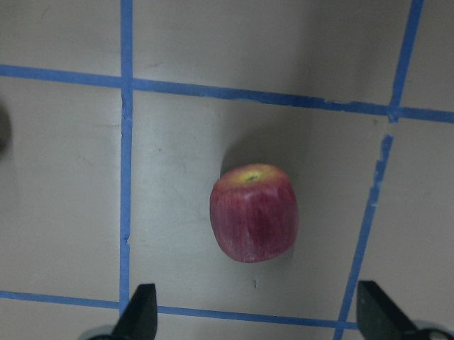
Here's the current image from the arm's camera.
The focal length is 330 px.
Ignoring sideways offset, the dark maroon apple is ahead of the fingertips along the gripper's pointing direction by 0.09 m.
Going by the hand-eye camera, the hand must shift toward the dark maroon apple up.
